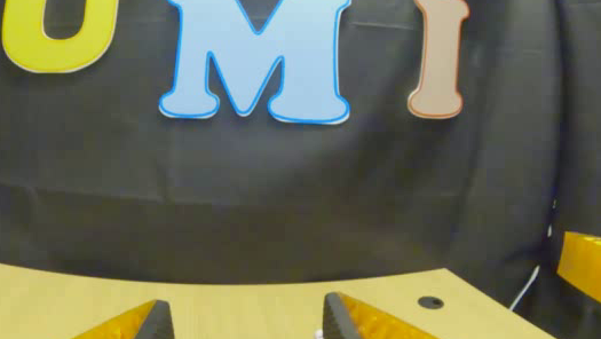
> What is the direct line distance between the spot at pixel (216,301) and the spot at pixel (188,180) (centimetres)?
27.9
> The spot at pixel (305,33) to the spot at pixel (195,23), how far (centimetres)?
22.3
> Please verify whether the lens is less than 140 centimeters from the spot at pixel (84,89). True or false?
true
> Give the 3D distance separating the spot at pixel (84,89) and the spot at pixel (2,233). Answer in centimetres.
42.5
> how far away is the spot at pixel (188,180) from the camera in this shot
Answer in centimetres.
69.1
> Is the gap between the camera and the spot at pixel (216,301) smaller than 30 centimeters? True or false?
false
> Does the spot at pixel (293,147) lie beyond 100 centimeters of the camera? True or false?
false
> From the camera's point of view, is the spot at pixel (305,33) more than 50 centimeters away? True or false?
true
